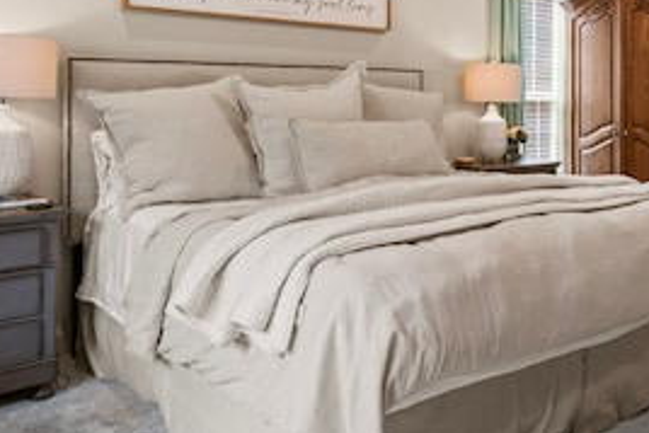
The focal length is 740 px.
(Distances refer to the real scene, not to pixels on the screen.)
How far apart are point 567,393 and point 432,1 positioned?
3115 mm

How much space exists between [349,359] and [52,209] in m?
1.84

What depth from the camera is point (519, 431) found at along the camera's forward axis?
2369 millimetres

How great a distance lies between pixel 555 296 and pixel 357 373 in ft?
2.30

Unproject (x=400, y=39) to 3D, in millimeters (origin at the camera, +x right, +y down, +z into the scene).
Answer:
(498, -1152, 4721)

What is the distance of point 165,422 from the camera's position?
9.50 feet

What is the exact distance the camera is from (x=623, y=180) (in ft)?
10.4

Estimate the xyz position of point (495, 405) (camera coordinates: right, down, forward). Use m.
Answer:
(0.53, 0.57, 2.29)

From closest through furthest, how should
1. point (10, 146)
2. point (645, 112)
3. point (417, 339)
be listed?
1. point (417, 339)
2. point (10, 146)
3. point (645, 112)

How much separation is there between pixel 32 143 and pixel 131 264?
1.08 metres

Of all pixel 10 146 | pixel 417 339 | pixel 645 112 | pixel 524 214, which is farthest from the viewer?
pixel 645 112

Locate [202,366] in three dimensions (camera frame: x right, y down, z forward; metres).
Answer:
(-0.34, 0.43, 2.42)

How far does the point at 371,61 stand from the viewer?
4622 millimetres

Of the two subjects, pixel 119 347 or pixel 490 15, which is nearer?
pixel 119 347

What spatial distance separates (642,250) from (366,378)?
47.1 inches

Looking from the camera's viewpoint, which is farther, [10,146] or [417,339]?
[10,146]

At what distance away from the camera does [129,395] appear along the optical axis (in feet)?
10.9

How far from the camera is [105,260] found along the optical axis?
10.9 ft

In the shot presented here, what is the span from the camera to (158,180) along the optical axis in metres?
3.22

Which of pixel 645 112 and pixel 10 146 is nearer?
pixel 10 146

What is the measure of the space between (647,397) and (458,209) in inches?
42.6

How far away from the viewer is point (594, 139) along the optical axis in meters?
5.10

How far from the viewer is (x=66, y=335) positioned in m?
3.91
